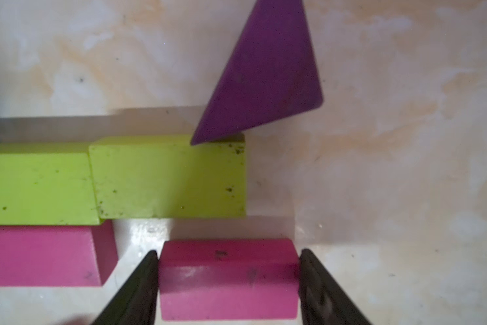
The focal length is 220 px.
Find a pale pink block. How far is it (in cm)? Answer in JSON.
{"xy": [223, 279], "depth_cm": 9.1}
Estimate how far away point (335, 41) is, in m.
0.085
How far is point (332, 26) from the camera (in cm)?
8.4
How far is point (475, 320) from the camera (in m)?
0.110
